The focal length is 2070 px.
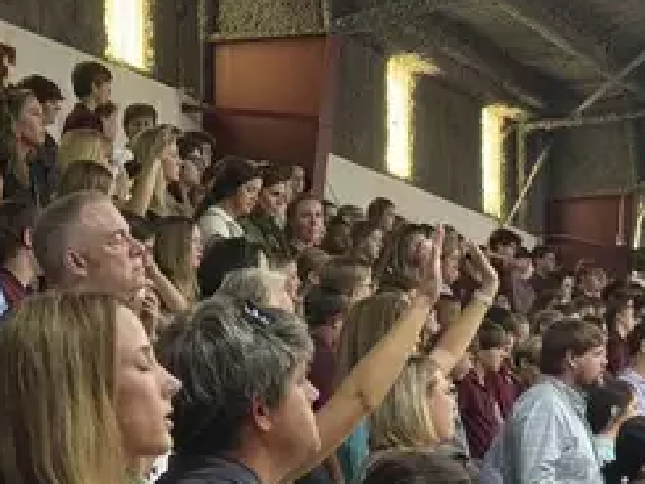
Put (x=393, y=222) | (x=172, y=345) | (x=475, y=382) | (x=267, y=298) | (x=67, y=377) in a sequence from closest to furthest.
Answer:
(x=67, y=377), (x=172, y=345), (x=267, y=298), (x=475, y=382), (x=393, y=222)

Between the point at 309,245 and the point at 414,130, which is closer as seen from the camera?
the point at 309,245

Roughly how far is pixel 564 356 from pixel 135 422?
5384 mm

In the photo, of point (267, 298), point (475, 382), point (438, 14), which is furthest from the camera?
point (438, 14)

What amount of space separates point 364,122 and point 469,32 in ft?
6.37

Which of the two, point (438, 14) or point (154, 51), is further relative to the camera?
point (438, 14)

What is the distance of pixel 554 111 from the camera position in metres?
20.9

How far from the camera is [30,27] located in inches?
515

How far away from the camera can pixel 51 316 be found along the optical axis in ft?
9.64

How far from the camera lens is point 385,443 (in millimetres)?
5753

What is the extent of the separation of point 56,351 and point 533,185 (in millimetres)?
18343

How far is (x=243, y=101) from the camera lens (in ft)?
49.6

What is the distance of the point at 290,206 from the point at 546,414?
345 centimetres

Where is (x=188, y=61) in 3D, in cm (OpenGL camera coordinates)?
(-96, 130, -1518)

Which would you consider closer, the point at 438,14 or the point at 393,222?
the point at 393,222

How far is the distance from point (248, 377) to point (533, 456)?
4.15 meters

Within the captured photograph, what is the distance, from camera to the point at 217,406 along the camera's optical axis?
3.34 metres

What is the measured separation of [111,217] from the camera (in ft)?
15.5

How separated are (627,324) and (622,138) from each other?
24.5 feet

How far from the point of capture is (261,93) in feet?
49.4

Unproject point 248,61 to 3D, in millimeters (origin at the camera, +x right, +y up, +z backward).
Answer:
(-529, 1304, -15183)

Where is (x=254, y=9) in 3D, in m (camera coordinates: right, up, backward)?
(-0.49, 1.70, -15.29)

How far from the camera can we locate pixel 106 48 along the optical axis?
14.1 metres
